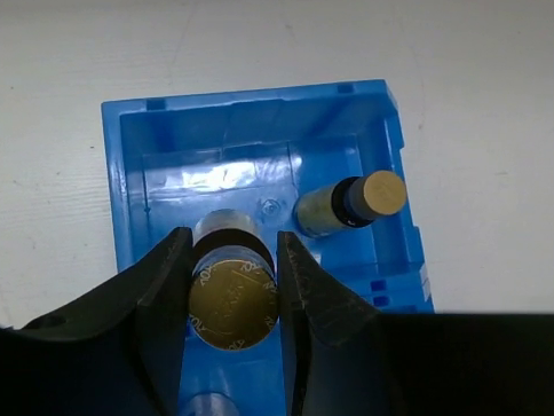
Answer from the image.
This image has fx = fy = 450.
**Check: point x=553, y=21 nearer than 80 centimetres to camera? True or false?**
true

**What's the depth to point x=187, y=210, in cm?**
40.1 centimetres

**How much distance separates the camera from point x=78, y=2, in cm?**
40.5 centimetres

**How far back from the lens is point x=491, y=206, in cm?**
45.6 centimetres

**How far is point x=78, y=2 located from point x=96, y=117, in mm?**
115 millimetres

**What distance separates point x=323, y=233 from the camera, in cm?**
37.7 centimetres

